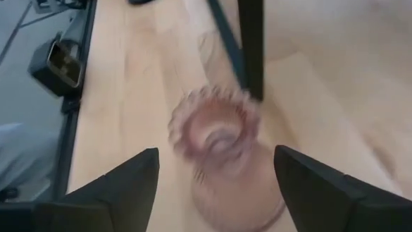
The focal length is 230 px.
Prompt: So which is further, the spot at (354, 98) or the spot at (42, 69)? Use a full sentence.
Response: In this photo, of the spot at (354, 98) and the spot at (42, 69), the more distant one is the spot at (42, 69).

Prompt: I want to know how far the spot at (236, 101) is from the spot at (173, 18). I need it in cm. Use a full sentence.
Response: The straight-line distance between the spot at (236, 101) and the spot at (173, 18) is 23.4cm.

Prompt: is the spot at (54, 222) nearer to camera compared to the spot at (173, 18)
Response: yes

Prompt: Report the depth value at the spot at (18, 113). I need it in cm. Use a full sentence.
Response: The picture puts the spot at (18, 113) at a depth of 161.8cm.

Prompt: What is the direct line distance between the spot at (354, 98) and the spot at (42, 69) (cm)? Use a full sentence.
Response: The real-world distance between the spot at (354, 98) and the spot at (42, 69) is approximately 30.0cm.

